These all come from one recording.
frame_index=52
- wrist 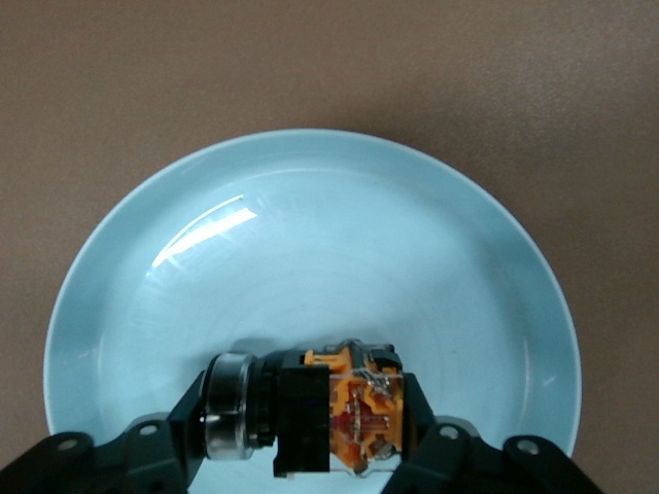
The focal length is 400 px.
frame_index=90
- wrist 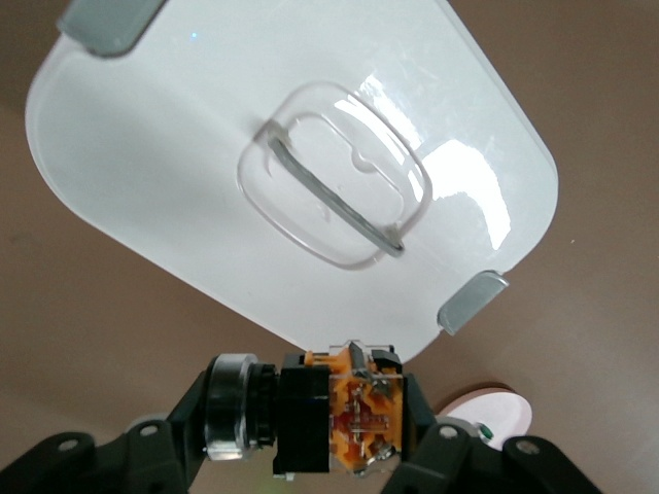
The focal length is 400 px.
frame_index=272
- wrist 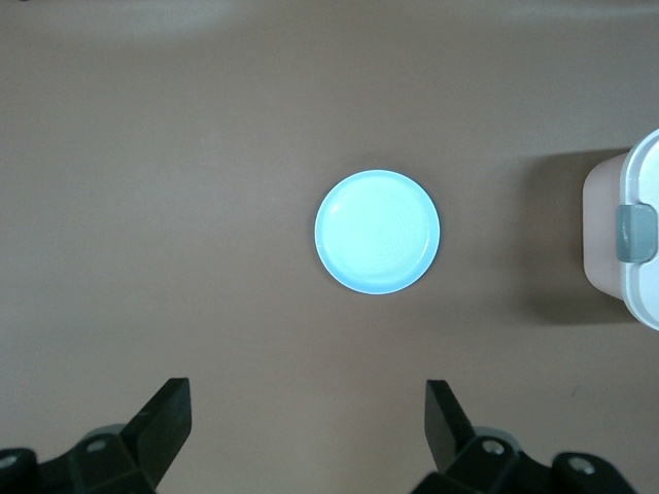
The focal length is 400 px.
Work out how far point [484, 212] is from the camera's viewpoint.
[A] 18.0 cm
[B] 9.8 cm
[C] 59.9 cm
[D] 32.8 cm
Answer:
[C]
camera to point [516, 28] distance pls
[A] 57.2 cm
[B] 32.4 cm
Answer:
[A]
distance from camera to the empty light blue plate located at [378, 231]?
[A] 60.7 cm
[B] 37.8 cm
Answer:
[A]
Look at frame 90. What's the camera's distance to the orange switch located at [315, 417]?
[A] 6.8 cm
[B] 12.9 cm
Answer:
[B]
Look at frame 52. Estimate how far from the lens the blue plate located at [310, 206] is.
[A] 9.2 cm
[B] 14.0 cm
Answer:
[B]
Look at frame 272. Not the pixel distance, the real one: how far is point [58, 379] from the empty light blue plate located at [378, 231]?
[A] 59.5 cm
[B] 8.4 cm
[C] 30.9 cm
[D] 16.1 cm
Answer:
[A]
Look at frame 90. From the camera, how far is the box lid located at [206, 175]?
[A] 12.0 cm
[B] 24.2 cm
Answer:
[B]
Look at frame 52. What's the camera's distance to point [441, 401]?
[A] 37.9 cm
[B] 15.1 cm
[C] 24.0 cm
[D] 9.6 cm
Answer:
[B]
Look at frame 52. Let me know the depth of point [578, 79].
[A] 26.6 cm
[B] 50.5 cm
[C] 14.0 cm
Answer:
[C]
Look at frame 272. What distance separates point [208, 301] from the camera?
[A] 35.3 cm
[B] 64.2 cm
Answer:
[B]
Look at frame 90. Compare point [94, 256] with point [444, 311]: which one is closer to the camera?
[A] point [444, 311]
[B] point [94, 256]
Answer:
[A]
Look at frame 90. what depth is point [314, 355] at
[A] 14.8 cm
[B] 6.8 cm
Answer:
[A]
